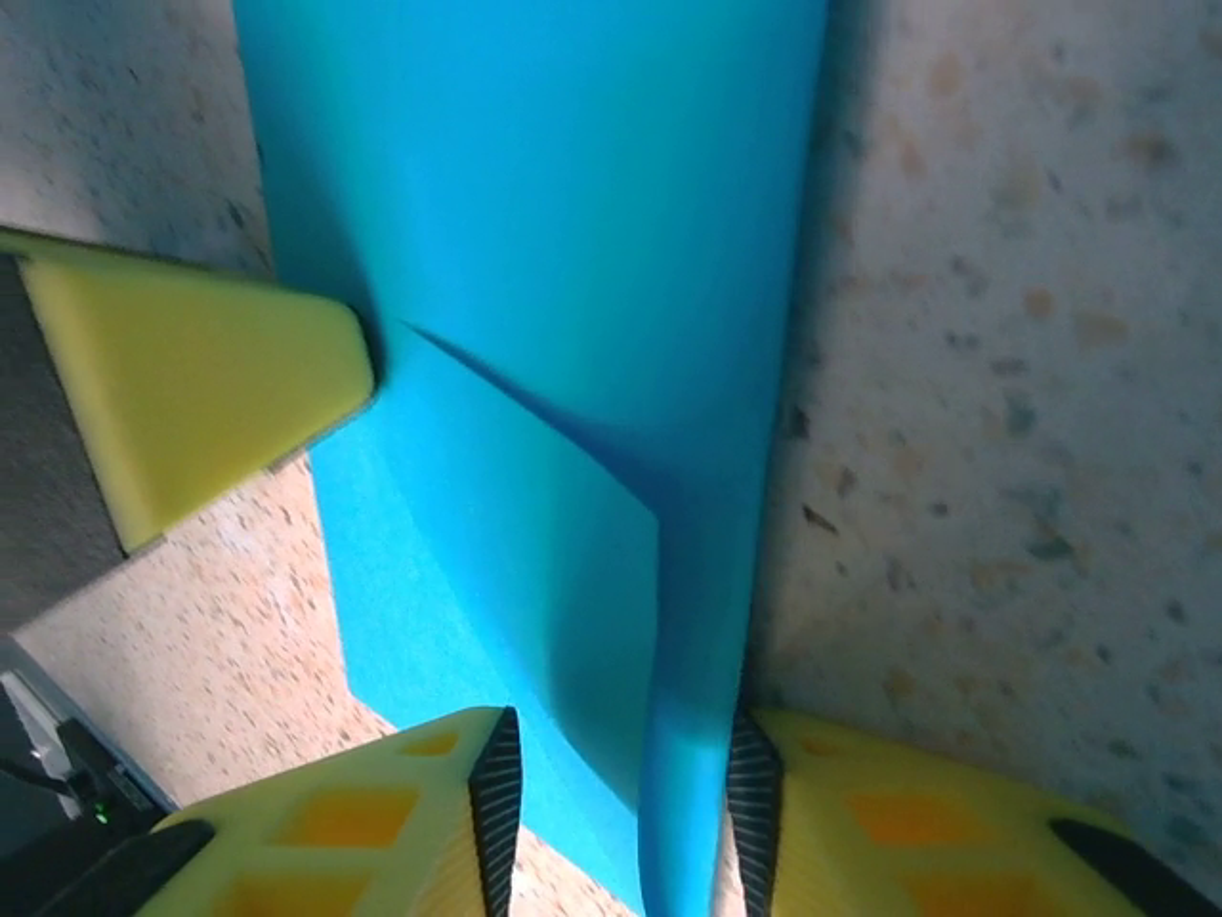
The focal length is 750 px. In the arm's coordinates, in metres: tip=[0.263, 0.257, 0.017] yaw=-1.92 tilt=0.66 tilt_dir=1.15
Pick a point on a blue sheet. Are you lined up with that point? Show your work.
Blue sheet: pixel (548, 190)
Where the gripper would land if lowered straight down: (656, 713)
Offset right in the picture ≈ -0.015 m
Offset up in the picture ≈ 0.064 m
Picture right, in the arm's axes = (cos(yaw), sin(yaw)) = (cos(-1.92), sin(-1.92)) = (-0.342, -0.940)
Picture up, in the arm's axes = (-sin(yaw), cos(yaw)) = (0.940, -0.342)
Move = offset right × picture right + offset up × picture up = -0.015 × (-0.342, -0.940) + 0.064 × (0.940, -0.342) = (0.065, -0.008) m
New position = tip + move = (0.263, 0.257) + (0.065, -0.008) = (0.328, 0.249) m
Length of the move = √(0.065² + (-0.008)²) = 0.065 m
Lined up (within 0.02 m)? 0.065 ≥ 0.02, so no
